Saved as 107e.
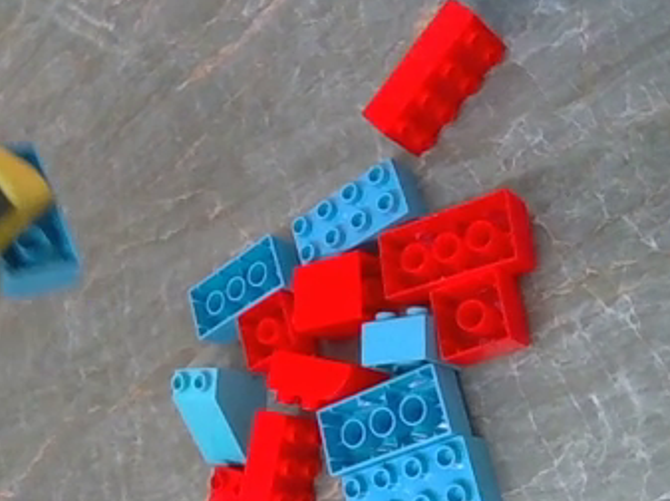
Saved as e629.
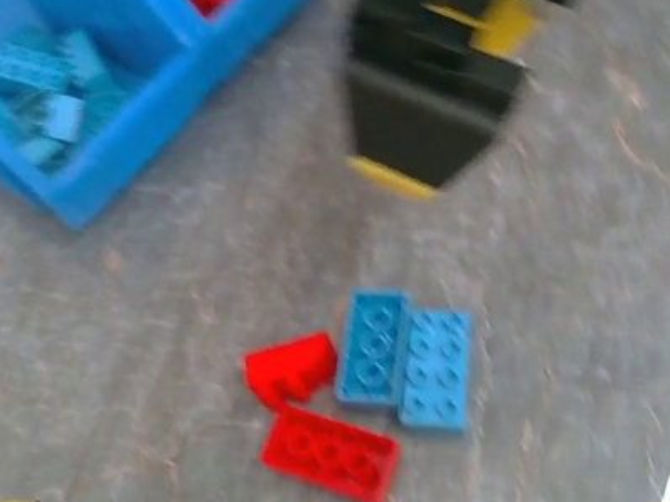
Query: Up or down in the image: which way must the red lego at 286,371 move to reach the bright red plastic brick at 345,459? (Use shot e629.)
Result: Down.
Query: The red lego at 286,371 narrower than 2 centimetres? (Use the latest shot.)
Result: No.
